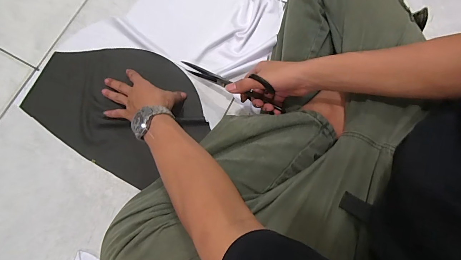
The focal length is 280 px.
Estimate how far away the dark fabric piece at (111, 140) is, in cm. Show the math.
Edge pixels: (66, 52), (199, 141)
Actual size ≈ 32.6 cm
Apparent size = sqrt((199 - 66)^2 + (141 - 52)^2) = 160 px
Distance = focal length * actual size / apparent size = 280 * 32.6 / 160 = 57.0 cm
